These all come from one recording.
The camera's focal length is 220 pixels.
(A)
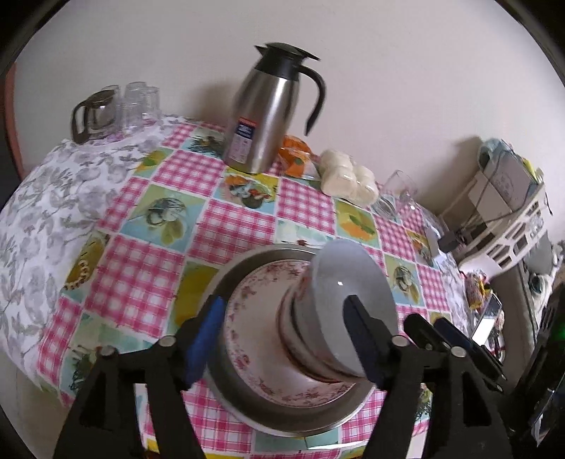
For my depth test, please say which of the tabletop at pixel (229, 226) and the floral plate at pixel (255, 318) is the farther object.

The tabletop.

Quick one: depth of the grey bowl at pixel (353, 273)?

0.195 m.

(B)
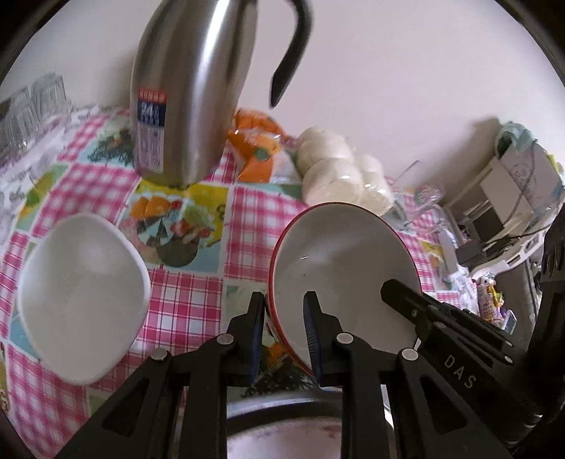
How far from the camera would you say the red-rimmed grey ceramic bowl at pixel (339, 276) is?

0.168 m.

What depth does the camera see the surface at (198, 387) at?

0.051 m.

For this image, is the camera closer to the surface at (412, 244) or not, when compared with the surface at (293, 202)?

Nope.

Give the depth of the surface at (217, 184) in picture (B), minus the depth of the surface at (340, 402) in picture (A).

0.063 m.

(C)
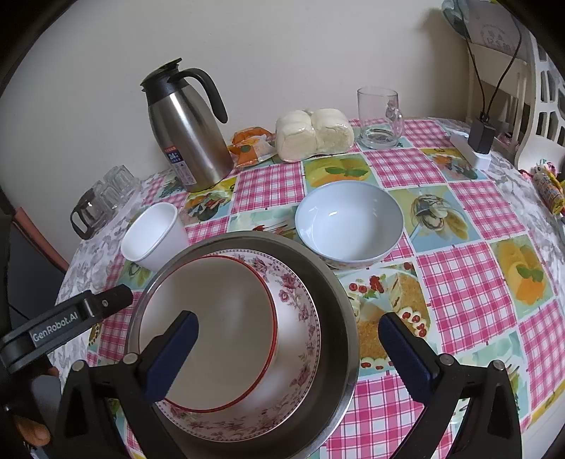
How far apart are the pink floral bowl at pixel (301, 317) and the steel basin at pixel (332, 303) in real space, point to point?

0.032 m.

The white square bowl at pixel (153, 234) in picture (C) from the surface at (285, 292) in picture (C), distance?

0.279 m.

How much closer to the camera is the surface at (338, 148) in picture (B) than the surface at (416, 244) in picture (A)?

0.242 m.

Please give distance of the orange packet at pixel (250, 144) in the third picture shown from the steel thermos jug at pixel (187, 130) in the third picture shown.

0.132 m.

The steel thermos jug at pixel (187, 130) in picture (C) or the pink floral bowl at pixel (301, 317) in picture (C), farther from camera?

The steel thermos jug.

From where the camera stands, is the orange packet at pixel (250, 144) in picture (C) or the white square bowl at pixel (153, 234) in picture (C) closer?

The white square bowl.

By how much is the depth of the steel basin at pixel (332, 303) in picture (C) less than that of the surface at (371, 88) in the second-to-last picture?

0.152 m.

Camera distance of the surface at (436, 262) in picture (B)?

0.372 m.

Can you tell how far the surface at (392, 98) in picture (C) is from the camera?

0.277 m.

